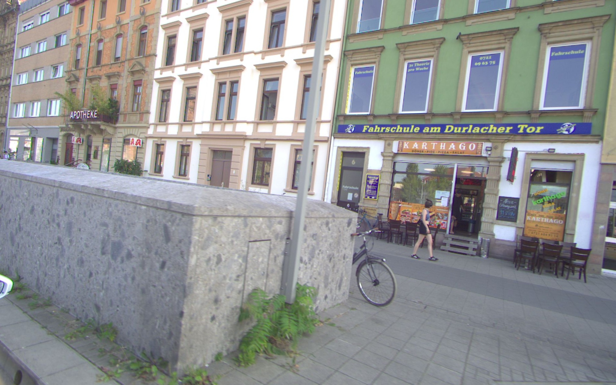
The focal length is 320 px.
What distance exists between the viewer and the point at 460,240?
1140 cm

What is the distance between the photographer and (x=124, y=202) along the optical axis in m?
2.63

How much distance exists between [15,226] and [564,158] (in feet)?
43.7

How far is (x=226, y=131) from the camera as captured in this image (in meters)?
17.7

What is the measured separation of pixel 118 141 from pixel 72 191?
2350 cm

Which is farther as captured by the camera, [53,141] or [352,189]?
[53,141]

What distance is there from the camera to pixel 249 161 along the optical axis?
16.8 metres

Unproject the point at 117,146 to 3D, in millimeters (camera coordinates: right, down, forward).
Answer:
(-13997, -3819, 23084)

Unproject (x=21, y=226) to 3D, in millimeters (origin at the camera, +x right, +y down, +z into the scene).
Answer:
(-3341, 283, 3681)

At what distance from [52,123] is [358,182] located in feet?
101

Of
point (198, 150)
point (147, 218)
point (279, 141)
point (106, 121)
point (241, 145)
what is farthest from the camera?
point (106, 121)

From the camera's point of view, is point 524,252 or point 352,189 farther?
point 352,189

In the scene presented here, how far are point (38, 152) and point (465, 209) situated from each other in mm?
37205

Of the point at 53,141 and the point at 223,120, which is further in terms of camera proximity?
the point at 53,141

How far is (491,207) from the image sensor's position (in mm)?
10965

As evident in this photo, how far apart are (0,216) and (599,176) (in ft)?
45.6

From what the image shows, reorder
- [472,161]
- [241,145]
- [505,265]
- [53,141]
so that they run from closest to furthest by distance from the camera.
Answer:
[505,265] → [472,161] → [241,145] → [53,141]

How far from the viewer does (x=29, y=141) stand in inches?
1249

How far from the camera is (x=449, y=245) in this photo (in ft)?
36.8

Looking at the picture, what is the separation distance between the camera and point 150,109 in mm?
21519

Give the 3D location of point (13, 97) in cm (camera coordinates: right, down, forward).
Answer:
(-3207, -1084, 3437)

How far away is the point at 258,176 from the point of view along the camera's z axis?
17094 millimetres

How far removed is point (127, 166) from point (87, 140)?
827cm
